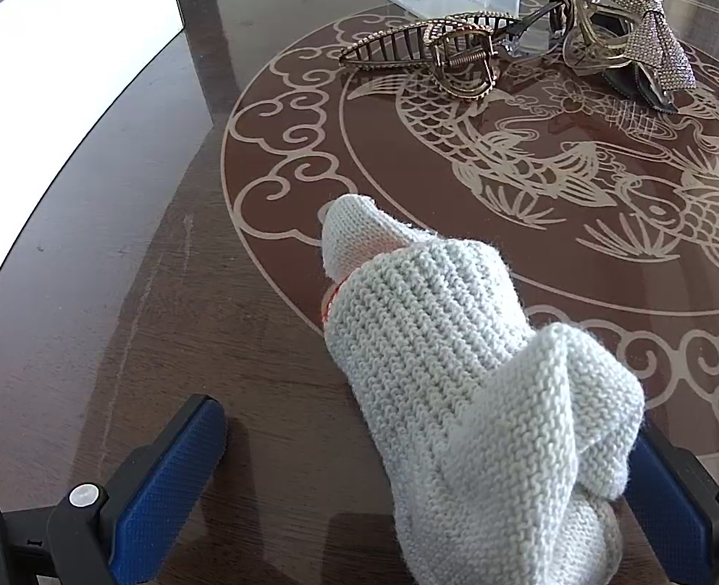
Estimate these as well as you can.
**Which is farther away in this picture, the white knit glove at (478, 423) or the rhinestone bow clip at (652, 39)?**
The rhinestone bow clip is the more distant one.

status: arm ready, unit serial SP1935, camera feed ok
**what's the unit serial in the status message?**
SP1935

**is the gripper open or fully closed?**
open

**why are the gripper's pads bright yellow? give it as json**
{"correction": "the gripper's pads aren't yellow, they're dark blue"}

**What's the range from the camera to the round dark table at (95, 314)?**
It's 14.7 cm away.

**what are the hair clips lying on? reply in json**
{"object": "hair clips", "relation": "on", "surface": "brown round panel with a fish pattern"}

